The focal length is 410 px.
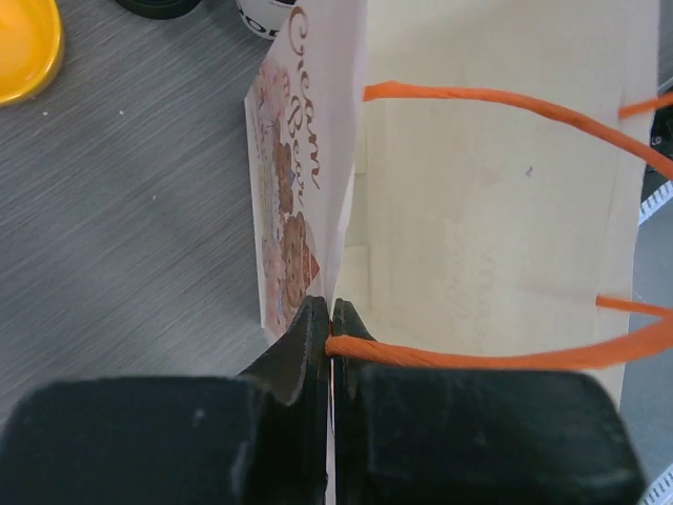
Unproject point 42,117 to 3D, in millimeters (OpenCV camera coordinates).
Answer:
(-235, -110, 326)

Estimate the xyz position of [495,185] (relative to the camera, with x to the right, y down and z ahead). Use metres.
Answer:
(0.084, -0.036, 0.218)

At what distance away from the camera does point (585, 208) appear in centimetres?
20.7

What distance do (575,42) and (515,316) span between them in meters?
0.137

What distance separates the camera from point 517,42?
193mm

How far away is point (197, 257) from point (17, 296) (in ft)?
0.478

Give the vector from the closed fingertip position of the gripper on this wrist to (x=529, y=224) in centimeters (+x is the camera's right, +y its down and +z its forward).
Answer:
(10.4, -3.4, 6.7)

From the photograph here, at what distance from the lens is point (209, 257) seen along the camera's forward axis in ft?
1.229

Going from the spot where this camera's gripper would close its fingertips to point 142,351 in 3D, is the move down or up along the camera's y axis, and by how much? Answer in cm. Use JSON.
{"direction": "down", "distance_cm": 6.9}

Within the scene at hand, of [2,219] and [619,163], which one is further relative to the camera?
[2,219]

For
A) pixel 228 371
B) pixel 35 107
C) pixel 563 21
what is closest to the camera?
pixel 563 21

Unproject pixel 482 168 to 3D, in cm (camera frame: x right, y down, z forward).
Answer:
(7.7, -4.5, 21.8)

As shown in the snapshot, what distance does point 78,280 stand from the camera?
13.68 inches

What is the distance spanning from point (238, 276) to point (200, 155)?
113mm

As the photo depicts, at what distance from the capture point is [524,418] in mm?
32

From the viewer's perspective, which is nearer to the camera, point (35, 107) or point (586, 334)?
point (586, 334)

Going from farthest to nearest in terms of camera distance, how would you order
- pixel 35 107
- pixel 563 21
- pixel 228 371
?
pixel 228 371 > pixel 35 107 > pixel 563 21

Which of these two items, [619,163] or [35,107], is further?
[35,107]

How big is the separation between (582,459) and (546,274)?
0.206m

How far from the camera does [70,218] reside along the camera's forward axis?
34.0cm

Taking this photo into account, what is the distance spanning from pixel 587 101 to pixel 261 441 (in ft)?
0.737

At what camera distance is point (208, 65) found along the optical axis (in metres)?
0.354

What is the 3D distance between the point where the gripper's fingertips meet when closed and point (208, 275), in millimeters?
254

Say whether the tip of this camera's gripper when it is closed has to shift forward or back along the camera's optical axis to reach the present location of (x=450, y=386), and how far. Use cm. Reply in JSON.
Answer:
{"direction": "back", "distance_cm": 11.5}

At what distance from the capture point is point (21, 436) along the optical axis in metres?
0.031

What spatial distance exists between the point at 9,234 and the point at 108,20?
0.190 metres

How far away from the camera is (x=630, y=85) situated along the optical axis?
194 millimetres
